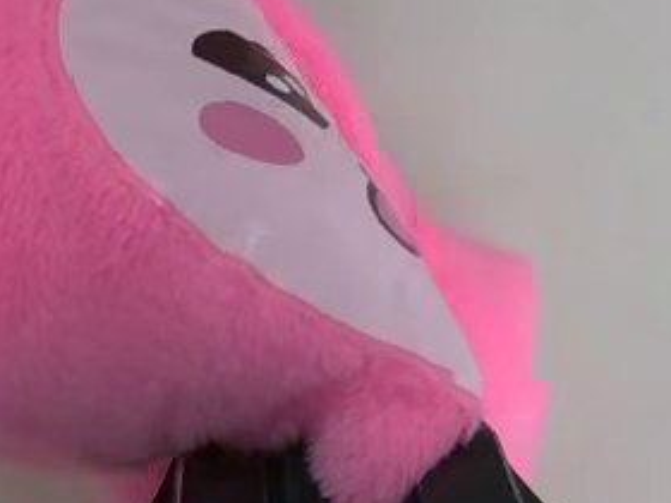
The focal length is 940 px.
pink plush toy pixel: (109, 226)
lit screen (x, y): Not in view.
